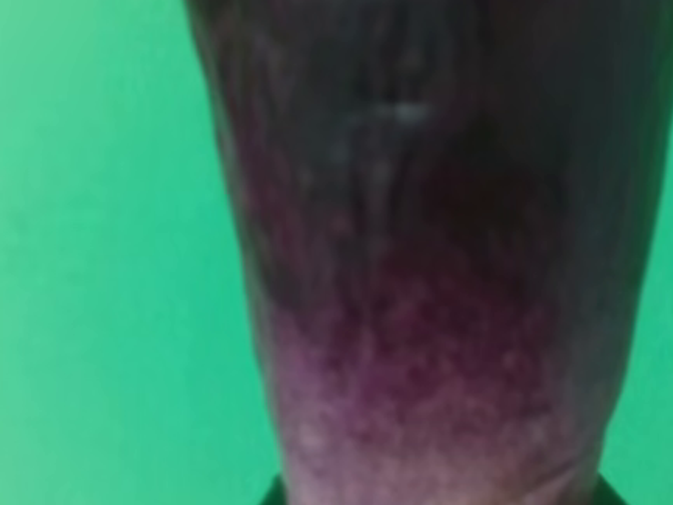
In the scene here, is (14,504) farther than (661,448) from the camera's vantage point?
Yes

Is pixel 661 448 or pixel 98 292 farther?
pixel 98 292

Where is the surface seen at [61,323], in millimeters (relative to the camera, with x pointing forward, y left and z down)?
(332, 94, 25)

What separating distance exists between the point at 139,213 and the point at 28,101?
50mm

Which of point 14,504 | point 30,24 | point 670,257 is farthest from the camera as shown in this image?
point 14,504

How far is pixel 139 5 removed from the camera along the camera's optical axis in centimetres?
30.2

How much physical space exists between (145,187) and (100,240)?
0.081 ft

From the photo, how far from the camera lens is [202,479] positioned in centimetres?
33.3

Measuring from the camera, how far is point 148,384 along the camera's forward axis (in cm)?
32.9

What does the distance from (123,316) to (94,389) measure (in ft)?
0.097

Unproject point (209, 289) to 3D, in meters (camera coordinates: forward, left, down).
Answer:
(0.317, 0.042, 0.012)

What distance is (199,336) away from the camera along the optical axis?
321 mm

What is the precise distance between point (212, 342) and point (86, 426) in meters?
0.058

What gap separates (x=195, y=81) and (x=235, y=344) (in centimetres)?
8.6

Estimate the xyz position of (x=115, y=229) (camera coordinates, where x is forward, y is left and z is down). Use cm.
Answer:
(32.0, 7.3, -0.8)

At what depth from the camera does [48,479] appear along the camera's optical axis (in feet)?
1.136

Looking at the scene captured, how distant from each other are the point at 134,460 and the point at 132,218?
86mm

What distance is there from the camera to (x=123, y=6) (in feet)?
0.996

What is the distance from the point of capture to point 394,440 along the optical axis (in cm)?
7.6

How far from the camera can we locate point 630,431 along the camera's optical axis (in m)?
0.295

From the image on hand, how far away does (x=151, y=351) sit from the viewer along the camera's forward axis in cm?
32.6

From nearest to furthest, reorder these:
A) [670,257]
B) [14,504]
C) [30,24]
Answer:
[670,257] → [30,24] → [14,504]

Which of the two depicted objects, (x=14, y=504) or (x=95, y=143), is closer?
(x=95, y=143)
